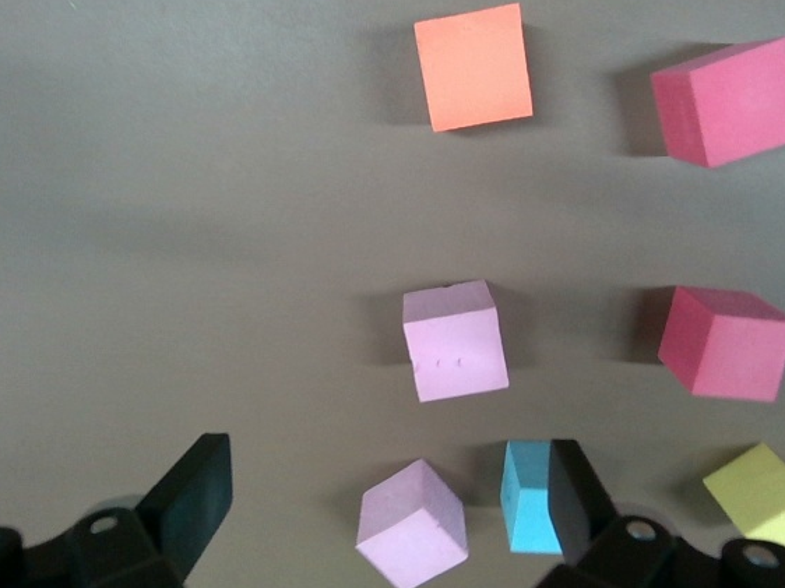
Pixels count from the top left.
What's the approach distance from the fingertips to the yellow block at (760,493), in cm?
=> 25 cm
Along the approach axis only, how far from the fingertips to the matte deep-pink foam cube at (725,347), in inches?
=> 8 in
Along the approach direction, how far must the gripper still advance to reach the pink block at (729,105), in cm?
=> 17 cm
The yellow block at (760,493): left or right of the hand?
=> right
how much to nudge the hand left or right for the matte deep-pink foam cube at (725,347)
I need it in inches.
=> 8 in to the right
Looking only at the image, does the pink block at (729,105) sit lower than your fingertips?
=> no
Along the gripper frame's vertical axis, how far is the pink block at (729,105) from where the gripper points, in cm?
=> 14 cm up
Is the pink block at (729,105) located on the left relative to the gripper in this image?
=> no
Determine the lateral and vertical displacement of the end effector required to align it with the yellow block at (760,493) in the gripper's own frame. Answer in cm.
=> 27 cm to the right; 14 cm down
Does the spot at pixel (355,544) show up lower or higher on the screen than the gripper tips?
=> lower
